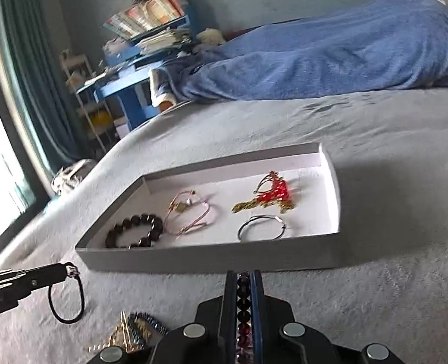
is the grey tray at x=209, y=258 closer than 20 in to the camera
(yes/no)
Yes.
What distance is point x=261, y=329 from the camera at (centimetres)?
7.0 cm.
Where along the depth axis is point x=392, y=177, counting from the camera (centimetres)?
28.6 cm.
